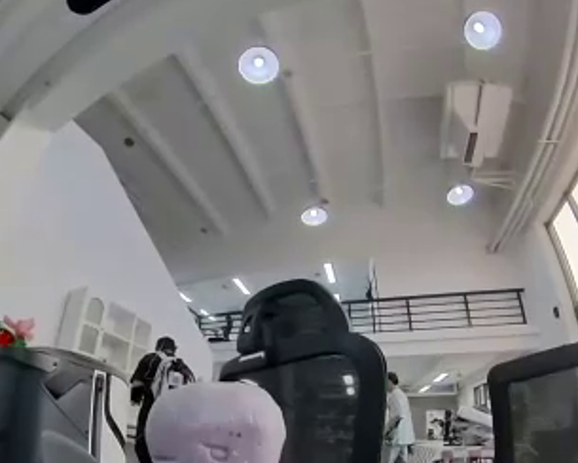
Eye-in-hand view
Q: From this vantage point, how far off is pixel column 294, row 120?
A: 5.503 metres
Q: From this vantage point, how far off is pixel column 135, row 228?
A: 3.146 metres
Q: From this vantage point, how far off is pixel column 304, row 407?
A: 0.466 metres
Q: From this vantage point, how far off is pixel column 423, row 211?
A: 6.508 metres
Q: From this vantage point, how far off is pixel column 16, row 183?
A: 1.108 metres
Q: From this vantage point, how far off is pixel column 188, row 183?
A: 6.003 metres
